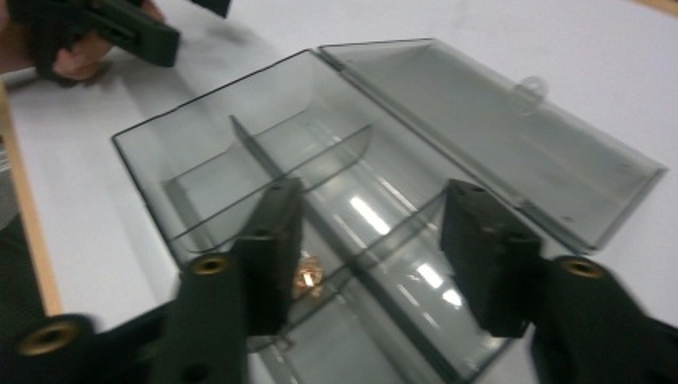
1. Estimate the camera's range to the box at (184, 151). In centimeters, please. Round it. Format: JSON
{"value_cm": 21}
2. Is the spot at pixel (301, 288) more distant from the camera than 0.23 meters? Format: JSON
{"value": false}
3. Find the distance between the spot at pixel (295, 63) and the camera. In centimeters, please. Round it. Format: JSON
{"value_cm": 21}
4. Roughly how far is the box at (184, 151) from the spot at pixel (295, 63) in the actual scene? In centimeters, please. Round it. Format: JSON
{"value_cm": 9}
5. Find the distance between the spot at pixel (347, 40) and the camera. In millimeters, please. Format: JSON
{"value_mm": 299}
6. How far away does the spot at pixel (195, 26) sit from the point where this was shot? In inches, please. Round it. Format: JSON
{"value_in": 13}
